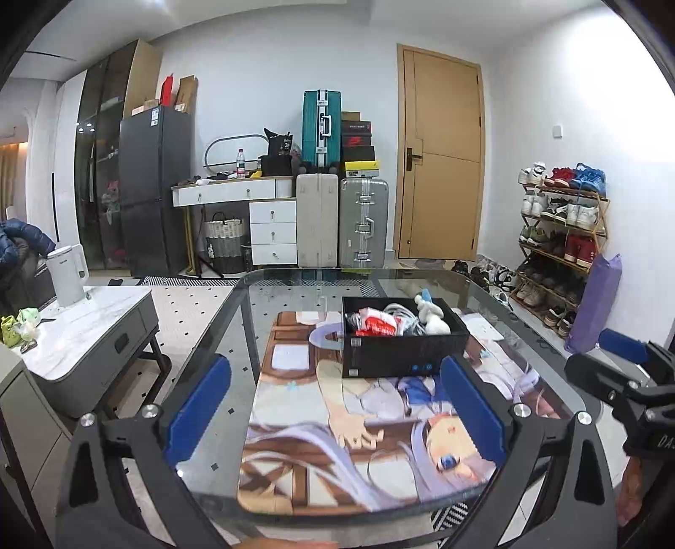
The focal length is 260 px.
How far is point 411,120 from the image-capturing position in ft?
6.329

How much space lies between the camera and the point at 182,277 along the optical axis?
1.836m

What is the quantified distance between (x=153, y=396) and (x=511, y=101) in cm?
315.3

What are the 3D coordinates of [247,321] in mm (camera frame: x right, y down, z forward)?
(-178, 81, 494)

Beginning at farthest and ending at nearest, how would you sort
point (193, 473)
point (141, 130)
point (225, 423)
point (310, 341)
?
1. point (141, 130)
2. point (310, 341)
3. point (225, 423)
4. point (193, 473)

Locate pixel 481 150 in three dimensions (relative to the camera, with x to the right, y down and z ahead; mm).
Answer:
(1435, -1282, 2021)

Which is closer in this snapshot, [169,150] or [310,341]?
[310,341]

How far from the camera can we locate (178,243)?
72.91 inches

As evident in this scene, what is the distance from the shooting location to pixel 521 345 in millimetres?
394

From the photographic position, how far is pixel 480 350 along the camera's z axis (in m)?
0.389

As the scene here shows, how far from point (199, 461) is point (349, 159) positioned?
1893 mm

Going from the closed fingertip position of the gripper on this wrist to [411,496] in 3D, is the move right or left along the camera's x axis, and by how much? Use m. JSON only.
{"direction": "right", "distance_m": 0.071}

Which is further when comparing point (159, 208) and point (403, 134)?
point (403, 134)

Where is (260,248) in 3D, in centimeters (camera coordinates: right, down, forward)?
(-56.0, -23.3, 184.6)

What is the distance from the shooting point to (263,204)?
1.722m

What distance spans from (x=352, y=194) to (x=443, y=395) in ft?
5.201

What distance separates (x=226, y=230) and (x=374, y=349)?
1797 millimetres

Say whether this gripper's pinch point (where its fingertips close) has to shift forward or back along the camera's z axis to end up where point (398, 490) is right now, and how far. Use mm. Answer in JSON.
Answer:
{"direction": "forward", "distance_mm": 48}

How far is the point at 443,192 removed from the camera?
7.184ft

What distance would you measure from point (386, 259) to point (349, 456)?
84.82 inches

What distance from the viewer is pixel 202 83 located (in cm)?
166.2

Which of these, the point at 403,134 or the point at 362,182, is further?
the point at 403,134

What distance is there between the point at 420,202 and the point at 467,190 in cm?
52.9

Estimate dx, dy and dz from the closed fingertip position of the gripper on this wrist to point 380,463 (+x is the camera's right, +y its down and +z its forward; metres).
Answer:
(0.045, 0.149, 0.080)

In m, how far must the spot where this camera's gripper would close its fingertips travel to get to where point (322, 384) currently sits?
0.220

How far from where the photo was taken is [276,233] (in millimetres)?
1805

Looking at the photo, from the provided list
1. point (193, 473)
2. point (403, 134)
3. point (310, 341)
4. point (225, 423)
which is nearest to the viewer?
point (193, 473)
